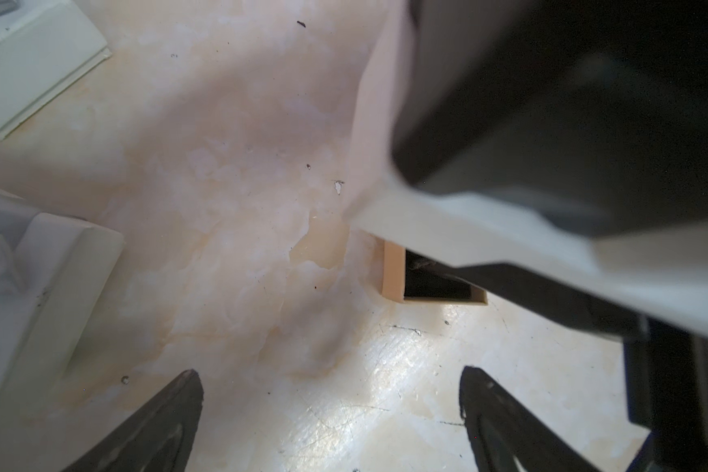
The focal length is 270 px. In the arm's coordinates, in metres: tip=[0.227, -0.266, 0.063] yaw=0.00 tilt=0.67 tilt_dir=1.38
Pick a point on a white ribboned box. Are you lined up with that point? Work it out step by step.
White ribboned box: at (20, 54)
Going straight down, the gripper lands at: (314, 351)
Offset right in the image ≈ -0.134 m
Offset up in the image ≈ 0.128 m
Image right, in the arm's axes = (cos(yaw), sin(yaw)) = (cos(0.00), sin(0.00)) = (1.000, 0.000)
Image up, in the arm's axes = (-sin(yaw), cos(yaw)) = (0.000, 1.000)
Move = offset right × image right + offset up × image up = -0.134 × (1.000, 0.000) + 0.128 × (0.000, 1.000) = (-0.134, 0.128) m
New position = tip + move = (0.227, -0.266) + (-0.134, 0.128) = (0.093, -0.138) m
Length of the move = √((-0.134)² + 0.128²) = 0.185 m
Lined up (within 0.02 m)? 0.185 ≥ 0.02, so no
